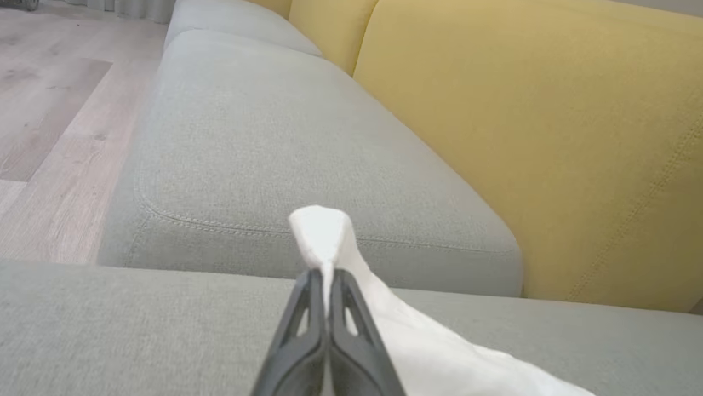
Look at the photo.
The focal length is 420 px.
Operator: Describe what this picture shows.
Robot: A gripper pinches a piece of white cloth in front of a sofa with grey seats and yellow backrests.
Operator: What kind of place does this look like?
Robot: It looks like an indoor room with a sofa and a wood-look floor.
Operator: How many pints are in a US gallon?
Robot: 8 pints
Operator: Depth reading at the yellow backrest located at column 586, row 117 in centimetres?
Robot: About 62.9 centimetres.
Operator: What distance separates the point at column 574, row 212 from the yellow backrest located at column 586, row 117 in centimetres?
Robot: Close to 13.7 centimetres.
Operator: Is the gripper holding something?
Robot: Yes, it is.
